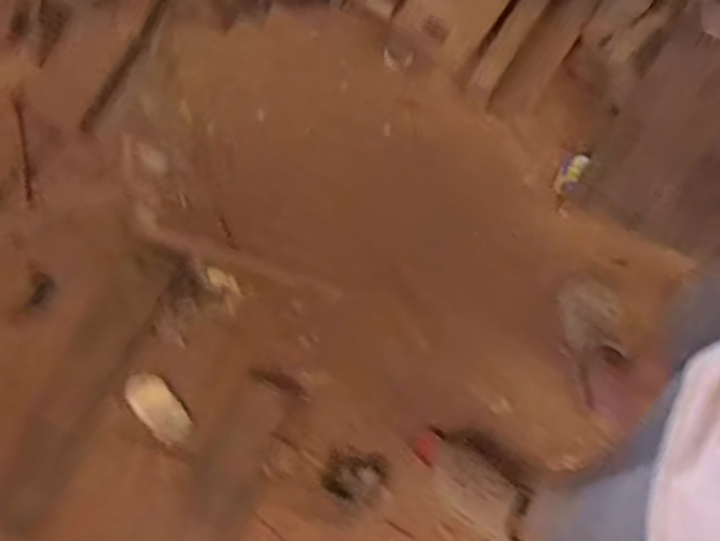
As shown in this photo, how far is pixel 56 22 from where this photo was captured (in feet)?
4.592

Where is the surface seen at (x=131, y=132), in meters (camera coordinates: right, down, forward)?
(-0.463, -0.278, 1.466)

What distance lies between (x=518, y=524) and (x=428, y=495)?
0.165 metres

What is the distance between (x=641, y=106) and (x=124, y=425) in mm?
1093

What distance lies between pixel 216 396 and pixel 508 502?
0.561 m

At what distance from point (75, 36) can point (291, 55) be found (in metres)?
0.424

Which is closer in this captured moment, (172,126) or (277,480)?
(277,480)

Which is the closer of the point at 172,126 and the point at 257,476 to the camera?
the point at 257,476

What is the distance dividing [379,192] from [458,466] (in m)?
0.582

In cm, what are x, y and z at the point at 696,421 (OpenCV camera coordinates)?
(22.8, 10.2, 49.1)

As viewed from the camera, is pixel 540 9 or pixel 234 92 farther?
pixel 234 92

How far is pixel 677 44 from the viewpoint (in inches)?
44.96

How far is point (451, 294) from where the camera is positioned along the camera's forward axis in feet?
4.904

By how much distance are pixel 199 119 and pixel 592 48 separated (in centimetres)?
77.8

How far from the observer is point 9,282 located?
1.392 metres

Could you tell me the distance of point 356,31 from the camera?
1523 millimetres

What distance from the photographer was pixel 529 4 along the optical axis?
4.353 feet

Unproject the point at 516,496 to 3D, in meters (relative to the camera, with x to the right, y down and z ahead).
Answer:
(0.276, 0.399, 1.280)

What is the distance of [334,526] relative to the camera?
1.312 metres

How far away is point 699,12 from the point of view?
3.557 ft

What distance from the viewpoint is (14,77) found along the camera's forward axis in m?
1.416
